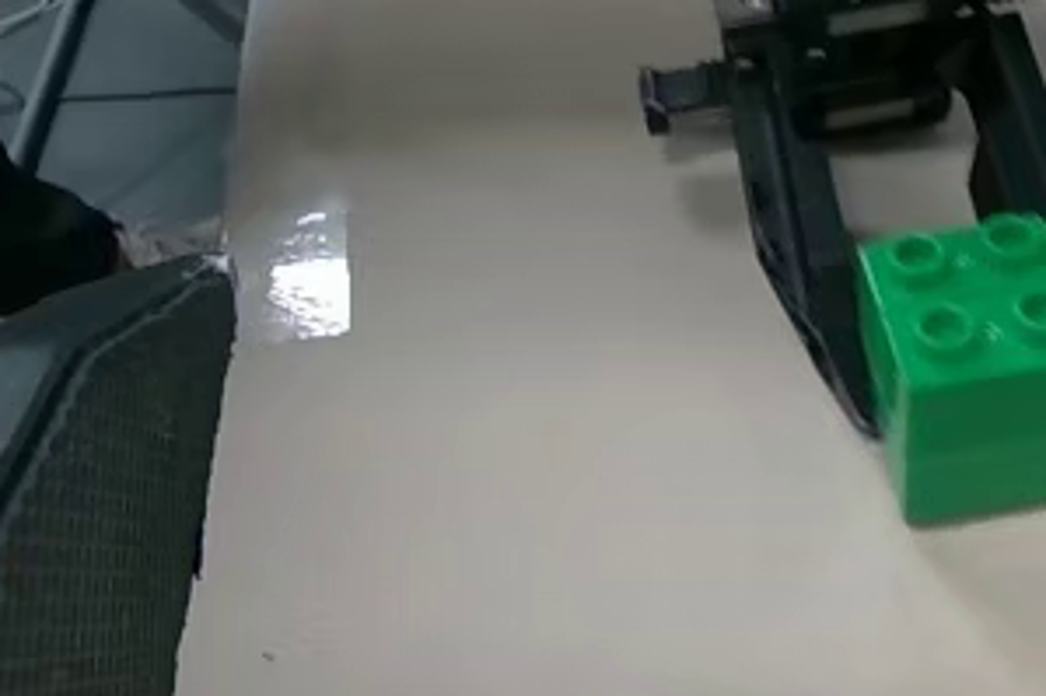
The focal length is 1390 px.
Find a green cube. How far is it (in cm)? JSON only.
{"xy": [984, 344], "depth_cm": 21.3}
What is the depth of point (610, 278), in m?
0.28
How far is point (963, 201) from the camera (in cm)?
28.5
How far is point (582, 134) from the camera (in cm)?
30.5
